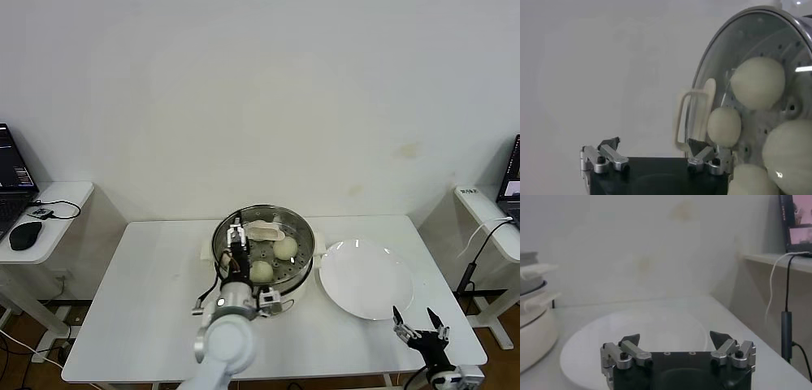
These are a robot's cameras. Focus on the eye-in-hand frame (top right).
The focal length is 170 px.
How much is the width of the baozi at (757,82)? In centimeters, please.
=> 6.5 centimeters.
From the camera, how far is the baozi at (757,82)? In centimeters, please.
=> 22.3 centimeters.
